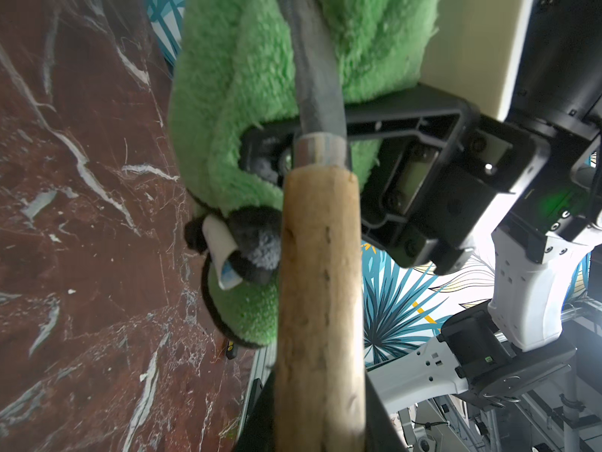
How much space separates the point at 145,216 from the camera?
0.322 metres

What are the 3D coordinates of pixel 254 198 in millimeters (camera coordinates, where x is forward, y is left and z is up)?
(82, 15, 8)

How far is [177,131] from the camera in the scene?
8.2cm

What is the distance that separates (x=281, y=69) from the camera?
6.9cm

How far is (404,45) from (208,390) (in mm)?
407

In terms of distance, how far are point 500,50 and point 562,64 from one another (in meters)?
0.089

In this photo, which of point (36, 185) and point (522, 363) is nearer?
point (36, 185)

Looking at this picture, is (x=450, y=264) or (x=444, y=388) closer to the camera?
(x=450, y=264)

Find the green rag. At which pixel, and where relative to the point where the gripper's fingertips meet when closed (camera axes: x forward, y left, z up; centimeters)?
[237, 78], offset (-2.5, 2.3, 8.8)

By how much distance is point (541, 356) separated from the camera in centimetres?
27.6

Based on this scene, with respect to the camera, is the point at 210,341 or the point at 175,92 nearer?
the point at 175,92

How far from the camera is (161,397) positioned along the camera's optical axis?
0.881ft

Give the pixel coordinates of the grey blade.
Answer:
[318,78]

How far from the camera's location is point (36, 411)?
169 mm

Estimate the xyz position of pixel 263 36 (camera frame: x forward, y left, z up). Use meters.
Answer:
(0.067, 0.010, 0.046)

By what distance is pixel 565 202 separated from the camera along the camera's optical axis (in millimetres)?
161

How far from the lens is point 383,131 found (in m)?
0.086

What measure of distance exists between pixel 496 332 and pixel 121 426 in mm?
430

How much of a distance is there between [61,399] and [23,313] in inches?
2.36
